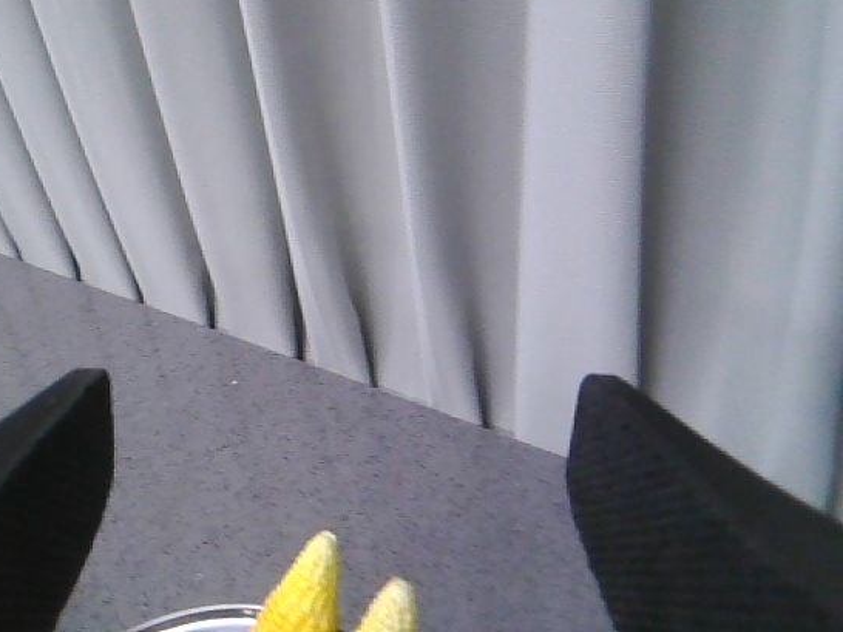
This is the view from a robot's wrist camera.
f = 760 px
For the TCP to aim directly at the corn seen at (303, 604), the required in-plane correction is 0.8 inches to the left and 8.7 inches down.
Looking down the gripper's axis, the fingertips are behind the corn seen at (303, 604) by 6.9 inches.
